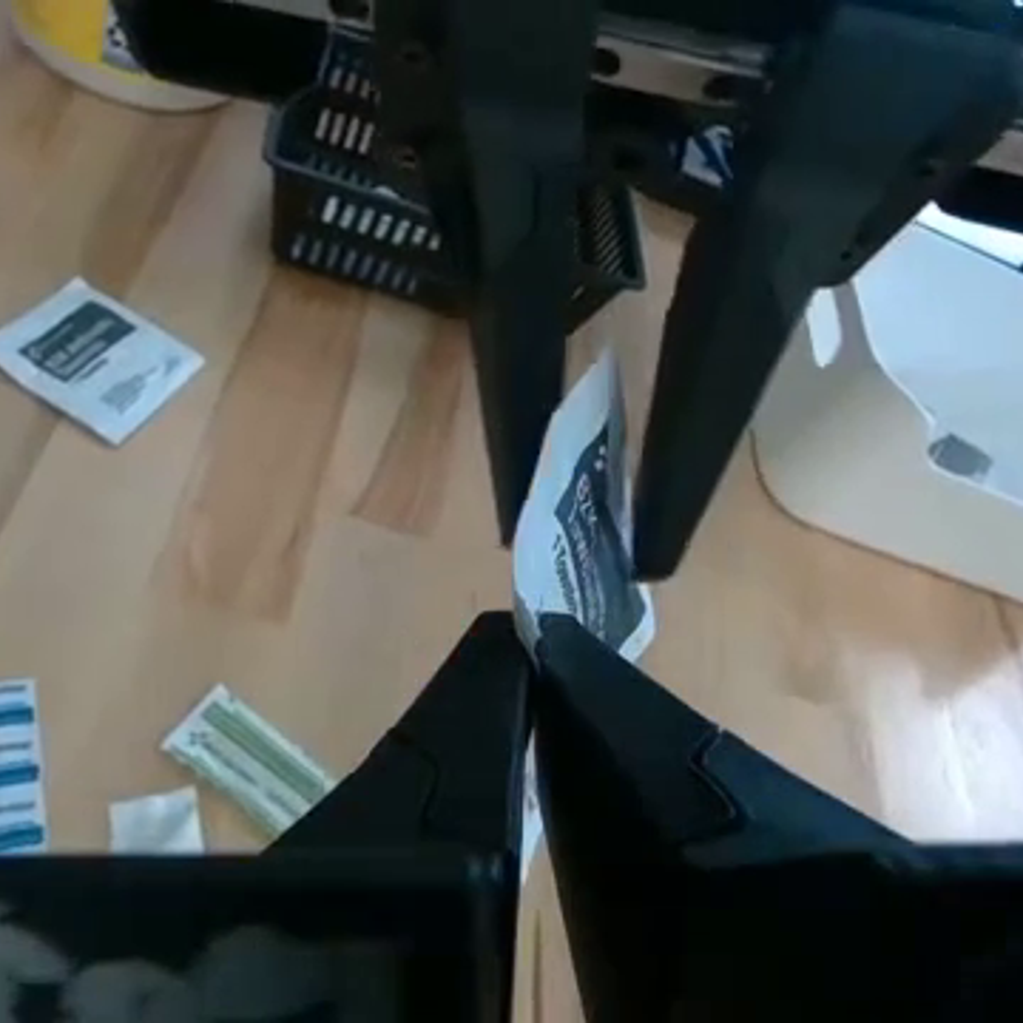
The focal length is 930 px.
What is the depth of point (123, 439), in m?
0.297
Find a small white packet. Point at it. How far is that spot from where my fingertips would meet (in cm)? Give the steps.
Where the fingertips would meet: pixel (546, 663), depth: about 10.9 cm
Small white packet: pixel (83, 353), depth: about 30.9 cm
Forward = object depth - fingertip depth = 30.9 - 10.9 = 20.0 cm
Right of the fingertips: about -13.5 cm
Down from the fingertips: about -6.9 cm
Straight-line distance = sqrt(forward^2 + right^2 + down^2) = sqrt(20.0^2 + (-13.5)^2 + (-6.9)^2) = 25.1 cm
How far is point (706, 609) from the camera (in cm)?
34.9
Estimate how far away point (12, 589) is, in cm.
25.6
